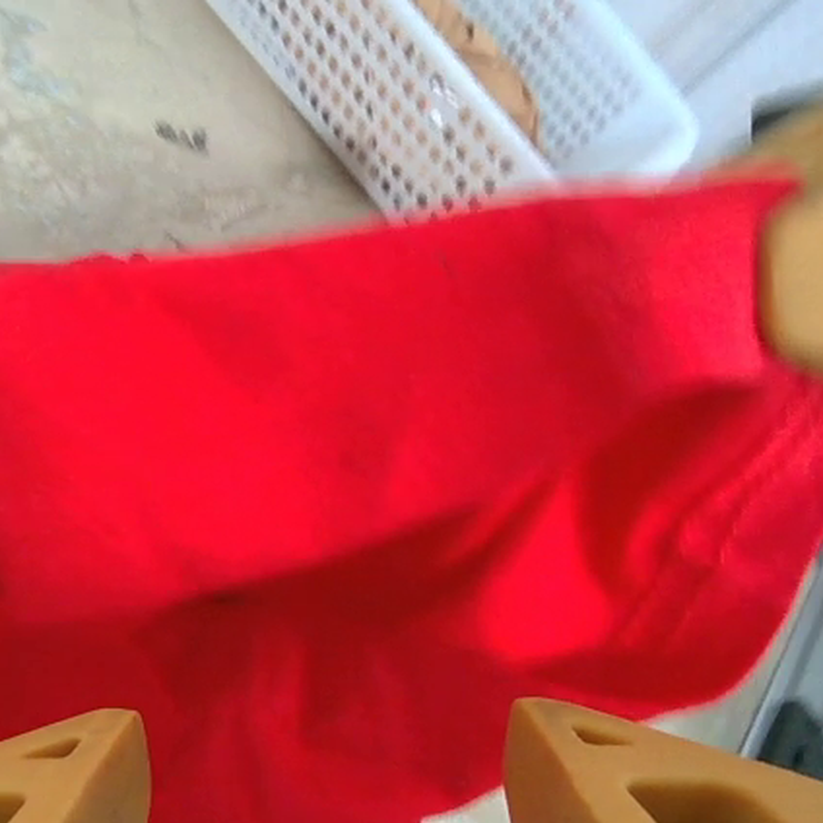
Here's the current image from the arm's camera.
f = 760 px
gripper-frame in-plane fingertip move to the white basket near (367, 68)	2.4 cm right / 8.3 cm up
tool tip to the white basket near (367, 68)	37.7 cm
